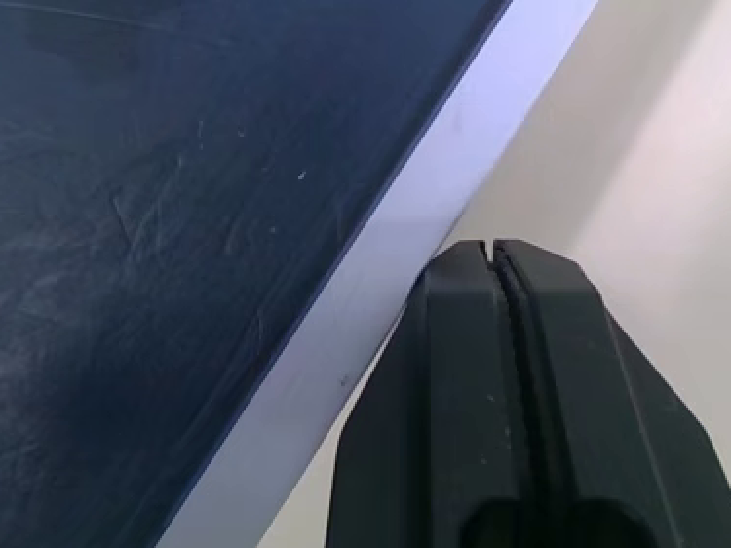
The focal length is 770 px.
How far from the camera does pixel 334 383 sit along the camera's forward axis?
0.298 feet

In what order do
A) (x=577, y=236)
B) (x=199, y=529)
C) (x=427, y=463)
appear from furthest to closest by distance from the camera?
1. (x=577, y=236)
2. (x=199, y=529)
3. (x=427, y=463)

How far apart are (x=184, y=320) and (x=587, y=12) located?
6.4 cm

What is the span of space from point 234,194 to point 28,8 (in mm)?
37

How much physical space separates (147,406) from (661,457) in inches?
2.17

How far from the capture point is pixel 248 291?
0.092m

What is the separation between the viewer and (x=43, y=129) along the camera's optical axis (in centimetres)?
9.7

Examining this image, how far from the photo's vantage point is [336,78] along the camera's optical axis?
0.097 m

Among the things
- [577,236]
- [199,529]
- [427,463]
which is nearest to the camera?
[427,463]

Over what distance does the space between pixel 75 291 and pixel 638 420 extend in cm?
6.4

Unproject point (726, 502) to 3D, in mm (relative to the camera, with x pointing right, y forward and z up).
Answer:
(29, 61, -18)

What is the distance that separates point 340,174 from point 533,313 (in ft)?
0.107

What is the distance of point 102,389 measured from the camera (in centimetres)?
9.0

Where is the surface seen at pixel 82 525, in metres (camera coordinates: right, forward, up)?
(-0.030, 0.086, -0.027)

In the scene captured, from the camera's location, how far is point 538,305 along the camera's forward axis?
7.5cm

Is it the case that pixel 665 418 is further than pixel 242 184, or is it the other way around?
pixel 242 184

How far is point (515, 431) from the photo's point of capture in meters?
0.066

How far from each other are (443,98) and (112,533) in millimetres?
63

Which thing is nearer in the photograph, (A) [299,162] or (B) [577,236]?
(A) [299,162]

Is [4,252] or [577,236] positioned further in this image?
[577,236]

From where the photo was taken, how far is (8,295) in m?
0.092

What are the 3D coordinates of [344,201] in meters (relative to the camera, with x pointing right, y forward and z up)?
(-0.002, 0.094, 0.009)

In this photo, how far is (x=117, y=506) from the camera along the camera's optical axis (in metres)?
0.087
